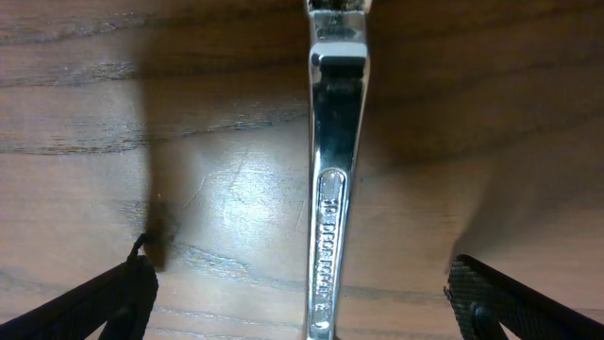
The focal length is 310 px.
Report fingertip-to-silver wrench range. (in centimetres) Tell me briefly.
Close to 6.8 centimeters.
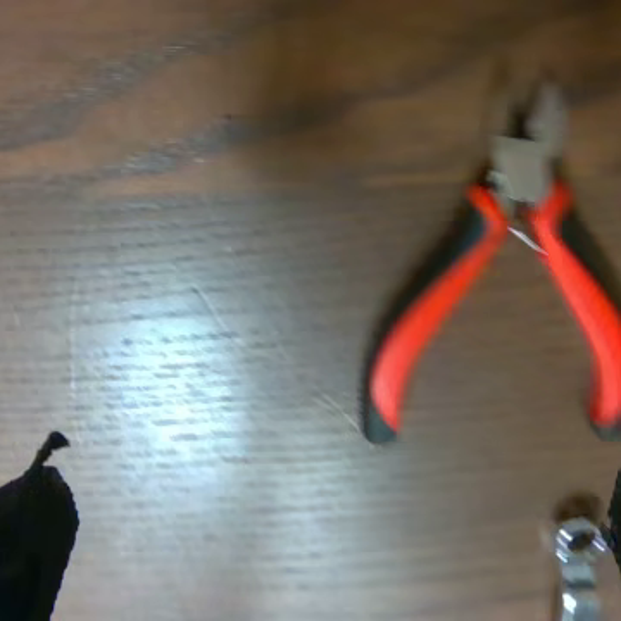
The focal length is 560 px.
Report fingertip-to-pliers range. (in centimetres) Tell me briefly.
Close to 9.3 centimeters.
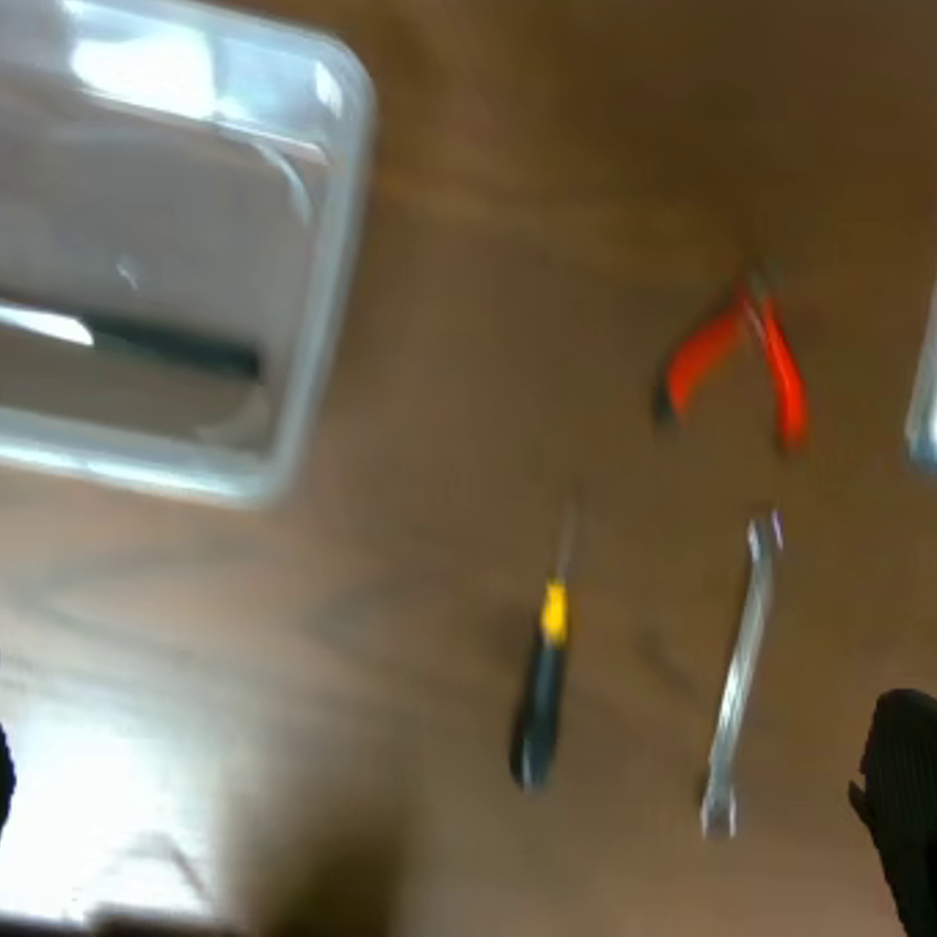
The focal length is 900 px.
Report fingertip-to-silver wrench @ <762, 527> range. (in centimetres) Tell me briefly.
Close to 42.1 centimeters.
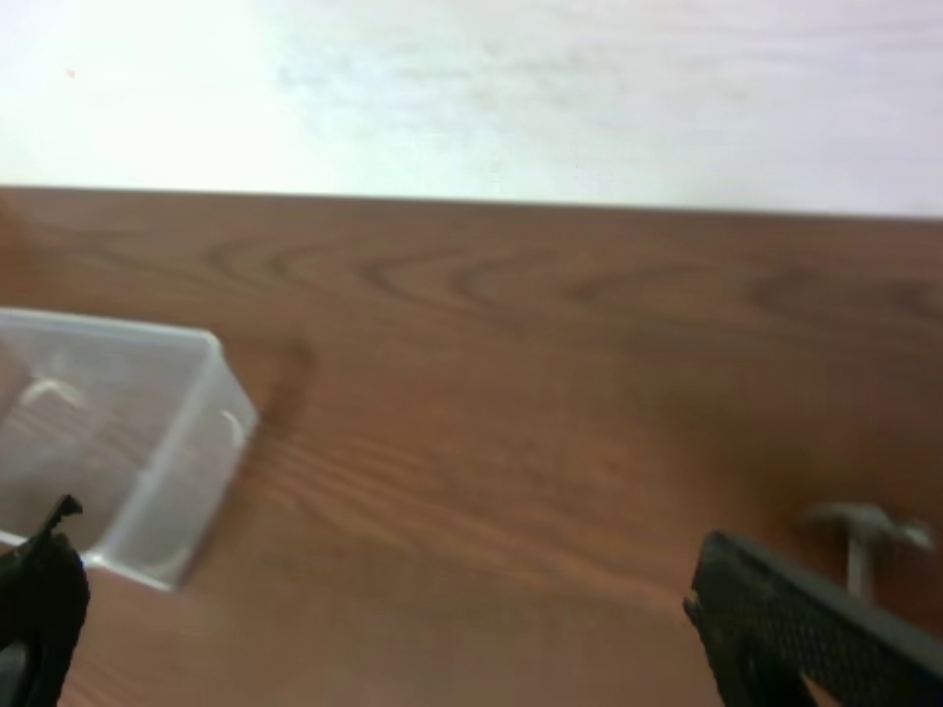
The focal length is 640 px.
Report fingertip-to-hammer range. (in centimetres) Tell me briefly.
Close to 39.6 centimeters.
